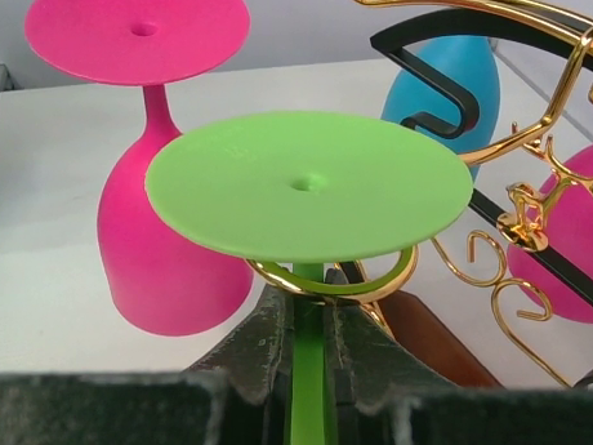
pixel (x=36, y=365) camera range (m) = 0.38
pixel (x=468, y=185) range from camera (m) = 0.11
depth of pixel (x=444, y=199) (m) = 0.11
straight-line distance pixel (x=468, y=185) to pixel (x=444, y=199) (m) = 0.01
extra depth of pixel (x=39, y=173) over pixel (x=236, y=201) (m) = 0.42
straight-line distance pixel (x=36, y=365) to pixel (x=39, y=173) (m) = 0.23
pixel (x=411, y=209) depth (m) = 0.11
